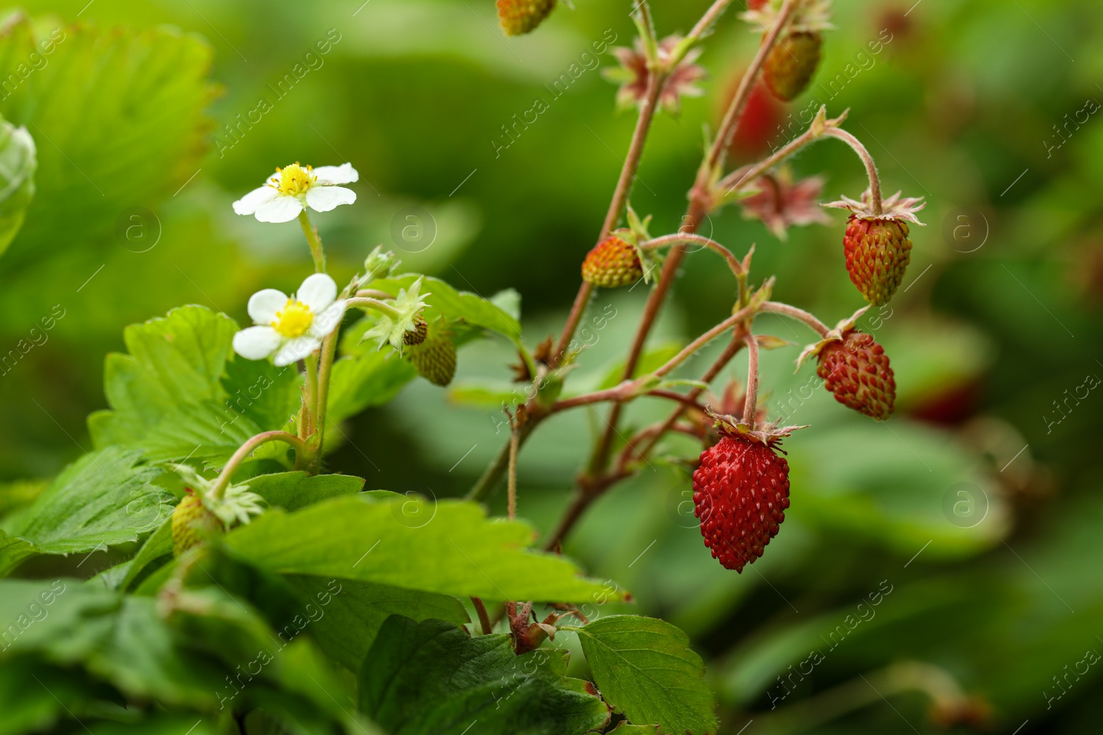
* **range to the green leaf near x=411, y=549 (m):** 0.140
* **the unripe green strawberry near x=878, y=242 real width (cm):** 0.8
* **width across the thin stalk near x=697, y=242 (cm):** 0.1
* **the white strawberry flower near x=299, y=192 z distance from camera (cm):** 16.8
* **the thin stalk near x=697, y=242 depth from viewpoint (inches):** 6.5
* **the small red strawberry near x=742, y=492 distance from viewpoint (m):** 0.162
